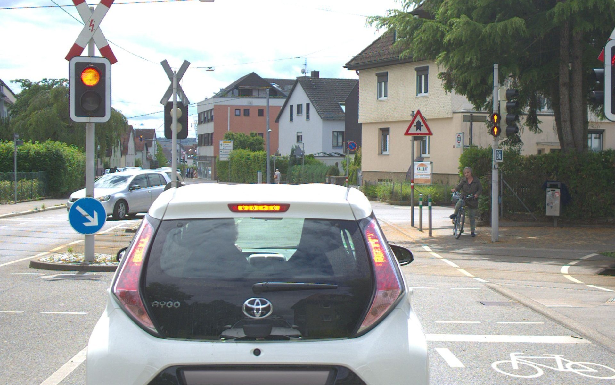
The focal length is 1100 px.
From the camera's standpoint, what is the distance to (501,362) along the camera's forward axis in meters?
9.36

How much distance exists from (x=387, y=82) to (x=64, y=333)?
1858 inches

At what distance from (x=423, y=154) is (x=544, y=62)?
25.1m

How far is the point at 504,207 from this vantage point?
81.7 feet

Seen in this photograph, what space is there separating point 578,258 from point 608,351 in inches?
496

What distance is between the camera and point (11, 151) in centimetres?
5395

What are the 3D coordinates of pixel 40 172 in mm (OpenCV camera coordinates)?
(-13196, -792, 54582)

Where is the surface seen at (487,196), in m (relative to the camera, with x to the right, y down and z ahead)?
(4.33, 0.19, 26.02)

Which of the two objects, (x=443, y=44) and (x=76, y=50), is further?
(x=443, y=44)

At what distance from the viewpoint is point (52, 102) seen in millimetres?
74523

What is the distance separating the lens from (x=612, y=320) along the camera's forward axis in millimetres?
11903

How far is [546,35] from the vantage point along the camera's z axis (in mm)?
25605

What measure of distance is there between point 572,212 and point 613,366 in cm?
1914

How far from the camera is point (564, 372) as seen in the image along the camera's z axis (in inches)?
348

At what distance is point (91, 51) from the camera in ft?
56.2

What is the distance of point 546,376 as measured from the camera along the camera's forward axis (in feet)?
28.1

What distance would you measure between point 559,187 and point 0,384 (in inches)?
849

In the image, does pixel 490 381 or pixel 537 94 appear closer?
pixel 490 381

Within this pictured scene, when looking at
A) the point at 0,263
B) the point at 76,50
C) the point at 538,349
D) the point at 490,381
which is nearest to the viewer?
the point at 490,381

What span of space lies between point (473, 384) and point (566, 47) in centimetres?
2208

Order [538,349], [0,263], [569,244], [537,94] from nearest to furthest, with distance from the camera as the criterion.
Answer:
[538,349] → [0,263] → [569,244] → [537,94]

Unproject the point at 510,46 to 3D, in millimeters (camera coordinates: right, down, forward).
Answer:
(4705, -3228, 25144)

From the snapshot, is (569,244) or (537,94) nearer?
(569,244)
